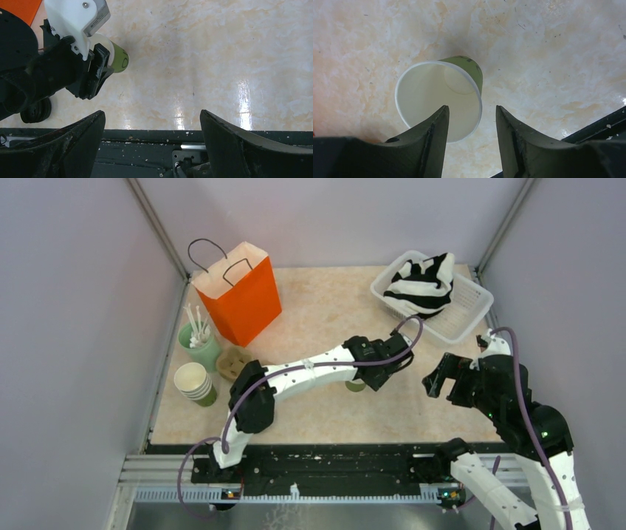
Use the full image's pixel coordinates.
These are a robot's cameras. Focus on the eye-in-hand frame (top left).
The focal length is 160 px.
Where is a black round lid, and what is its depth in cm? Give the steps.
Pixel: (36, 110)
Endpoints: (23, 121), (51, 104)
Apparent size = √((51 - 23)² + (121 - 104)²) = 33 px
Real size ≈ 10.0 cm
Distance = focal length · real size / apparent size = 160 · 10.0 / 33 = 48.5 cm
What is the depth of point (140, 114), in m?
0.424
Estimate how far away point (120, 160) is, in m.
0.441
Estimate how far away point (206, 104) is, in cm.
37.0
